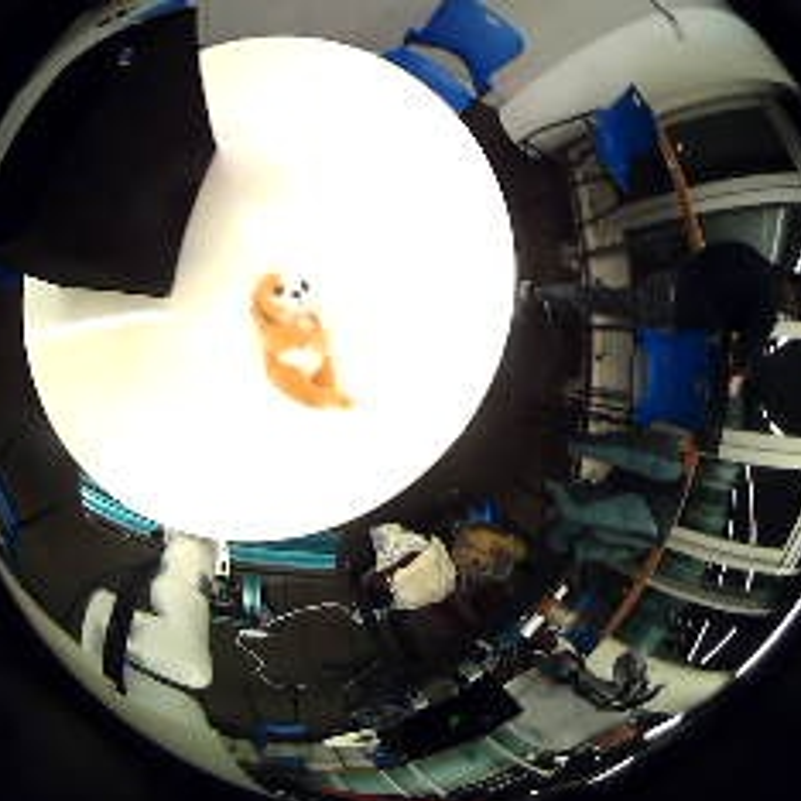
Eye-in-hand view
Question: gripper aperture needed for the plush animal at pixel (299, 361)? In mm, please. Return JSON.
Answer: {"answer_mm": 87}

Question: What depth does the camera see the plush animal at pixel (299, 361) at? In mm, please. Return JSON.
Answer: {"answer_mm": 322}

